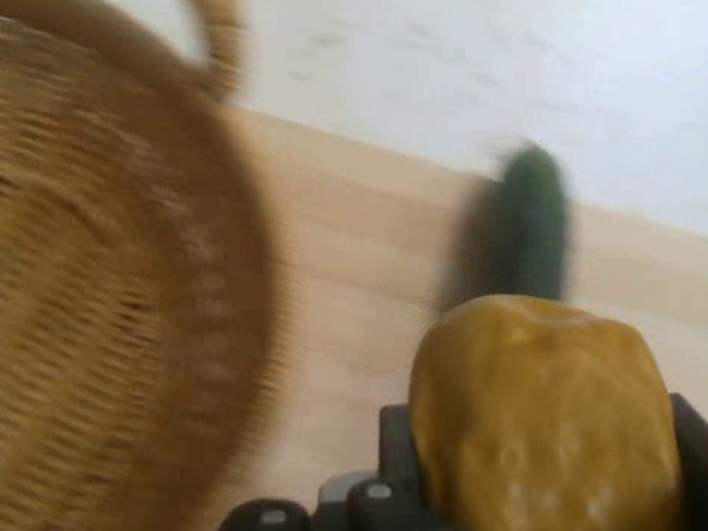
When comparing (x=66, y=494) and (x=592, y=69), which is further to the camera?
(x=592, y=69)

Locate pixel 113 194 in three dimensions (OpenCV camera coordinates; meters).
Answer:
(-0.096, -0.028, 0.364)

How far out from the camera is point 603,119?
0.43 meters

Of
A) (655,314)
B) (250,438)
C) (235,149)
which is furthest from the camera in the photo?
(655,314)

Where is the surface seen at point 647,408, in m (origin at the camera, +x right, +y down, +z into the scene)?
(0.051, 0.025, 0.154)

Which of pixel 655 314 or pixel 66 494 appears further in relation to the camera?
pixel 655 314

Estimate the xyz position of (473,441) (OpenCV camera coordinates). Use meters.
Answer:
(0.020, 0.029, 0.148)

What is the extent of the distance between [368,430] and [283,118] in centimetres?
14.2

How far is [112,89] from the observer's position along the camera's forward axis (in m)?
0.35

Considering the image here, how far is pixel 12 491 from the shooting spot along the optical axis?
0.32m

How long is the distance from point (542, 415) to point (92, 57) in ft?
0.84

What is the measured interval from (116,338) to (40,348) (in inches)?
1.07

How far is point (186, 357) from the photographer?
34.3cm

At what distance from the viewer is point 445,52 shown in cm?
42.8

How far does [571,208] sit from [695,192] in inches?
2.57

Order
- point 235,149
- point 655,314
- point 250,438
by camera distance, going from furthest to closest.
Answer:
point 655,314 > point 235,149 > point 250,438

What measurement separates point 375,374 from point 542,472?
22.1 cm

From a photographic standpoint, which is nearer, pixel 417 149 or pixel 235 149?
pixel 235 149

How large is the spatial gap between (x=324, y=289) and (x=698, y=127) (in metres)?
0.21

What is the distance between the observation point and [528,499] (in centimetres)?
14.0

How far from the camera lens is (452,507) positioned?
0.14 m

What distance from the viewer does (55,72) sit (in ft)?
1.16

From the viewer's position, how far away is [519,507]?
0.14 m
